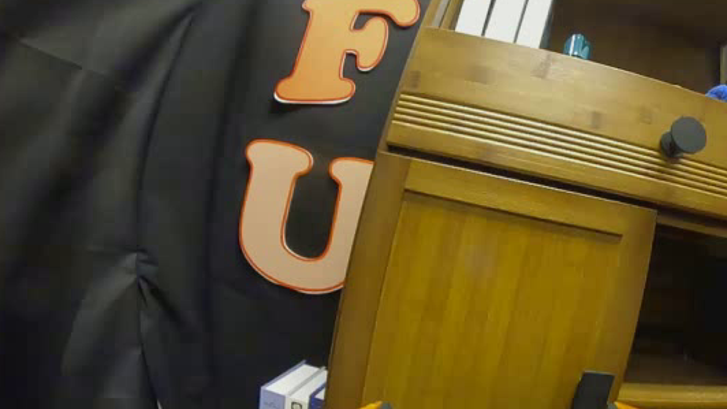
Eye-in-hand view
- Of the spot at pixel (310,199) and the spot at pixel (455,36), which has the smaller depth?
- The spot at pixel (455,36)
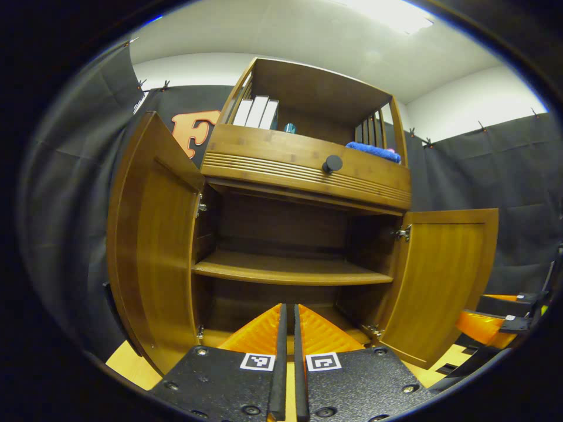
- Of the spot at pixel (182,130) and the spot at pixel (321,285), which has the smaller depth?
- The spot at pixel (321,285)
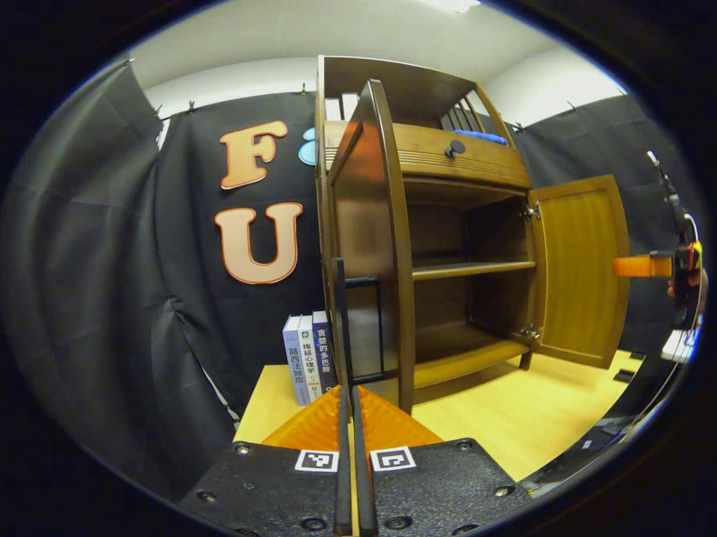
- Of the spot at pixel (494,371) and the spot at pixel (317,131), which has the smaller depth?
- The spot at pixel (317,131)
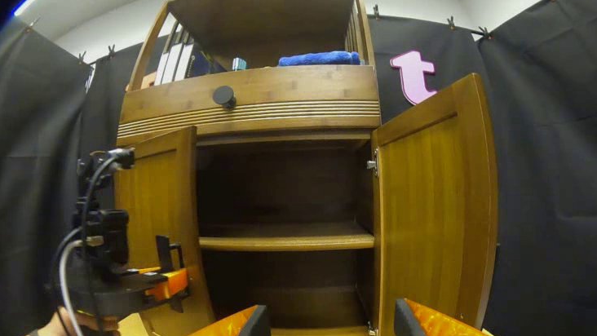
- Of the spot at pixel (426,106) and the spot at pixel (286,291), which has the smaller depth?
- The spot at pixel (426,106)
